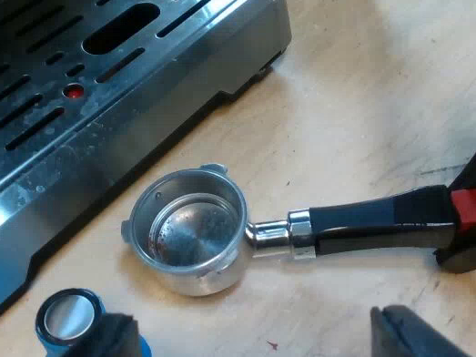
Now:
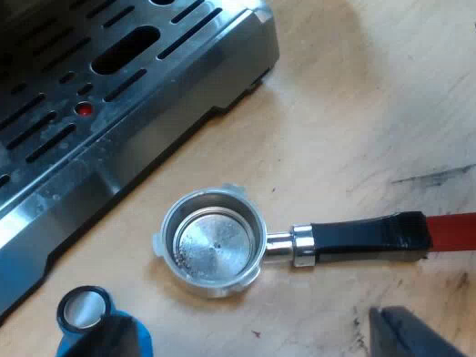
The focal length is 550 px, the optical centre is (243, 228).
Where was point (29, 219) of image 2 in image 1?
[8, 214]
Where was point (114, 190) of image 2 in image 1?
[107, 183]
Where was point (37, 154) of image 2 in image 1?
[19, 141]
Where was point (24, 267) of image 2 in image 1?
[3, 270]
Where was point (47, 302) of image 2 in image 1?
[31, 313]
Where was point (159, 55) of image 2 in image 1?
[159, 33]
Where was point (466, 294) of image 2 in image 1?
out of view
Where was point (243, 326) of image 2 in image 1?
[258, 337]
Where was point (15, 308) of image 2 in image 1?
out of view
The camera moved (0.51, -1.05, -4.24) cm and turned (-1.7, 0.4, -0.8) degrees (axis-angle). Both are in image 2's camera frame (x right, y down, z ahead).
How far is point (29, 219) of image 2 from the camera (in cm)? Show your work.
In image 1: (8, 214)
Lens distortion: small
Without the rotation = (8, 214) rotated by (1.7, -0.4, 0.8) degrees = (3, 194)
Shift in x = 3 - 29 = -26 px
Pixels from centre = 3 - 243 = -240 px
Depth = (focal length * move right - pixels from centre * move ahead) / shift = (550 * 0.51 - (-240) * (-4.24)) / (-26) = (280.5 - 1017.6) / (-26) = -737.1 / (-26) = 28.4 cm
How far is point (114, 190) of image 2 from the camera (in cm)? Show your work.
In image 1: (107, 183)
Lens distortion: small
Without the rotation = (107, 183) rotated by (1.7, -0.4, 0.8) degrees = (103, 165)
Shift in y = 165 - 190 = -25 px
Pixels from centre = 165 - 228 = -63 px
Depth = (focal length * move down - pixels from centre * move ahead) / shift = (550 * (-1.05) - (-63) * (-4.24)) / (-25) = (-577.5 - 267.12) / (-25) = -844.62 / (-25) = 33.8 cm
